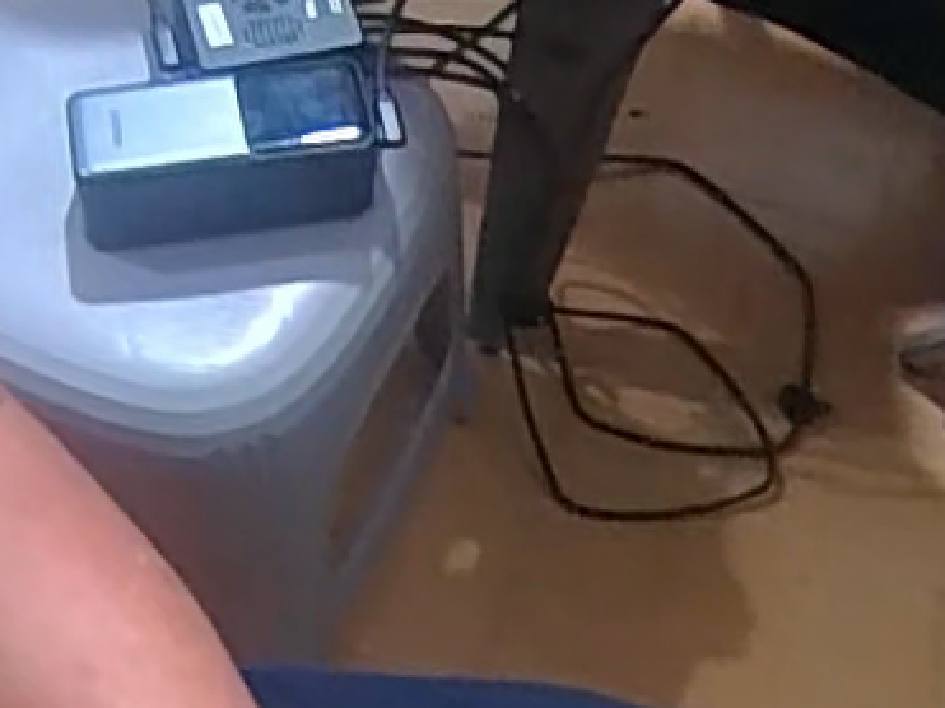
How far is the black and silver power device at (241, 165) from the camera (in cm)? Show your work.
Edges: (73, 179), (377, 135)
Physical size ≈ 13.4 cm
Size in pixels = sqrt((377 - 73)^2 + (179 - 135)^2) = 307 px
Focal length ≈ 1510 px
Depth = focal length * physical size / size in pixels = 1510 * 13.4 / 307 = 65.9 cm
